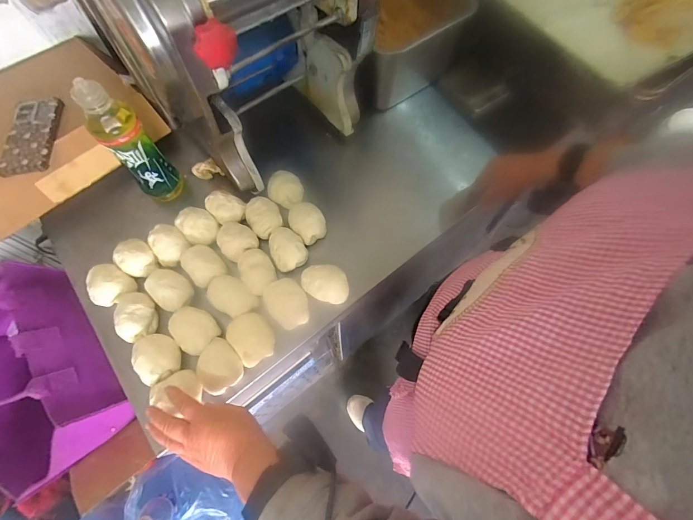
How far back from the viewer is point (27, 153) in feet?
1.786

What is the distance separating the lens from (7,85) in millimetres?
662

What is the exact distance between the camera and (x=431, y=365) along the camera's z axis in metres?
0.249

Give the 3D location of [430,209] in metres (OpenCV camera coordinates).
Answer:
(0.195, -0.117, 0.761)

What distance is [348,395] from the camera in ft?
3.916

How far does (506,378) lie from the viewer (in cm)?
19.3

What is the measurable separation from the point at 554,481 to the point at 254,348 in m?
0.417

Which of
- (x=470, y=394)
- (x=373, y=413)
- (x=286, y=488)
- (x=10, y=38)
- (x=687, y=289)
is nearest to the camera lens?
(x=687, y=289)

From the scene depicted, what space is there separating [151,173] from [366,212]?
0.423 m

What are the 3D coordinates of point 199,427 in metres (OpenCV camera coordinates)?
(-0.174, 0.198, 0.386)

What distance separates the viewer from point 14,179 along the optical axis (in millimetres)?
551

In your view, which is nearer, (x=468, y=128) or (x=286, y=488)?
(x=286, y=488)

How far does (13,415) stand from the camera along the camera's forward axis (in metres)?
0.599

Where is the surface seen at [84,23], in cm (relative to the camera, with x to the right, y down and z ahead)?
(-55.1, -49.7, 68.8)

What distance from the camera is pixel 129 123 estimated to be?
1.641ft

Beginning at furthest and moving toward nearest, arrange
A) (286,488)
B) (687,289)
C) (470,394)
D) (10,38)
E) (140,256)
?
1. (10,38)
2. (140,256)
3. (286,488)
4. (470,394)
5. (687,289)

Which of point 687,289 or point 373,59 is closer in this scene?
point 687,289

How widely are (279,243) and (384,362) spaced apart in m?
0.855

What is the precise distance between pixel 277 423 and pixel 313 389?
0.166 metres

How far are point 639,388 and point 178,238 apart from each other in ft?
1.980

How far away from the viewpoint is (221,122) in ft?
1.562

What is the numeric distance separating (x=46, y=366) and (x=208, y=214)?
34.8cm

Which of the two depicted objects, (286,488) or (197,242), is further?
(197,242)
